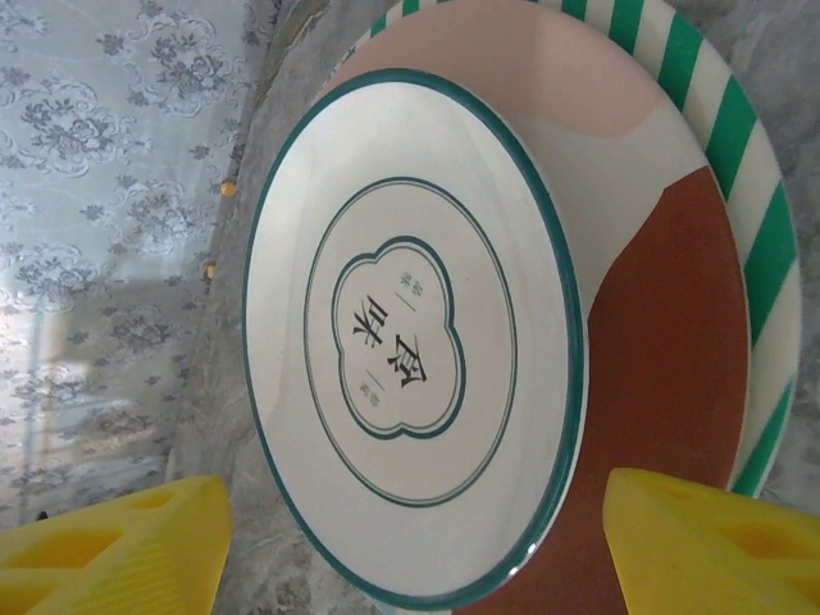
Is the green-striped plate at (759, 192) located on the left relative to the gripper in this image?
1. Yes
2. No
2

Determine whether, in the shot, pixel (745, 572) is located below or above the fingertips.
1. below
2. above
1

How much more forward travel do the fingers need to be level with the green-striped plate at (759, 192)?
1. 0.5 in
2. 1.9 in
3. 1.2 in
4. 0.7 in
2

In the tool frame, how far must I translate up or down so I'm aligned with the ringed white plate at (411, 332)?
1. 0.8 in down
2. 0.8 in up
1

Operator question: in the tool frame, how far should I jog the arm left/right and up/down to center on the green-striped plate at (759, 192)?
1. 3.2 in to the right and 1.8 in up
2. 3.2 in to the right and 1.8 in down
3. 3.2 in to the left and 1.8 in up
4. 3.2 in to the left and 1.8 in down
1

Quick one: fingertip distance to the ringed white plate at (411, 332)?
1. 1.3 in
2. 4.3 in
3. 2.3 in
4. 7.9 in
2

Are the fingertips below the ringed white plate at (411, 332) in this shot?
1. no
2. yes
2

